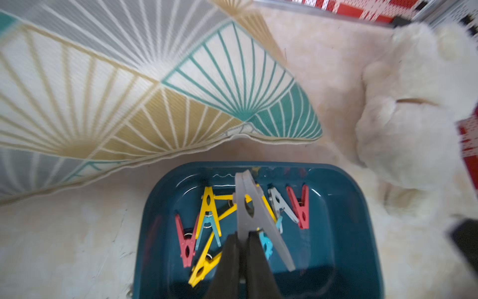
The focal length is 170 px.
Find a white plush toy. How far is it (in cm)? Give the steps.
Pixel: (420, 82)
Edge pixels: (404, 213), (427, 26)
Span in the image = sqrt((427 - 404)^2 + (213 - 26)^2) = 188 px
Actual span: about 26.8 cm
Depth = focal length * actual span / span in the image = 170 * 26.8 / 188 = 24.2 cm
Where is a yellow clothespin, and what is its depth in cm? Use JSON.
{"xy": [205, 264], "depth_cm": 19.8}
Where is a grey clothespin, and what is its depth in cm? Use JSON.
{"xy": [276, 198], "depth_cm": 23.8}
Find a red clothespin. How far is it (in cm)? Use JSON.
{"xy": [299, 206], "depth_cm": 24.4}
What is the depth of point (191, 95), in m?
0.125
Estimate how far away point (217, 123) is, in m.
0.144
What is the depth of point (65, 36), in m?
0.098
